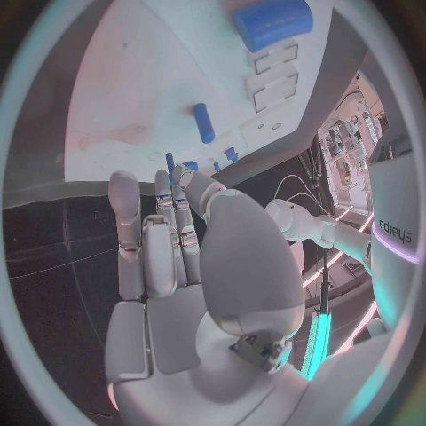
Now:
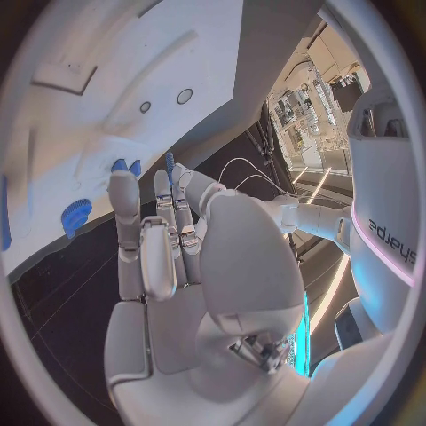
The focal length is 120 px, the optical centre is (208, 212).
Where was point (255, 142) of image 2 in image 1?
[305, 166]
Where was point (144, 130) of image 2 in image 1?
[251, 135]
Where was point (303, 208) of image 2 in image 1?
[340, 227]
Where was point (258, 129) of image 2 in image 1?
[309, 155]
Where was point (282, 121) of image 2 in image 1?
[332, 151]
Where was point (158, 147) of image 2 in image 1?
[248, 149]
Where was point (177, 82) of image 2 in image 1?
[276, 118]
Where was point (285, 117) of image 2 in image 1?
[335, 148]
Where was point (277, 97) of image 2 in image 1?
[328, 126]
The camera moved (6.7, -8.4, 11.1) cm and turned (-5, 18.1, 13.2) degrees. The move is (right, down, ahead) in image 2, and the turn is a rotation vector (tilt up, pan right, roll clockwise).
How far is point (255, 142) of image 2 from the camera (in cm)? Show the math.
Same point in image 1: (305, 166)
Lens distortion: too large to triangulate
Estimated depth ≈ 59.8 cm
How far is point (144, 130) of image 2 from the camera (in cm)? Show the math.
Same point in image 1: (251, 135)
Lens distortion: too large to triangulate
Estimated depth ≈ 12.7 cm
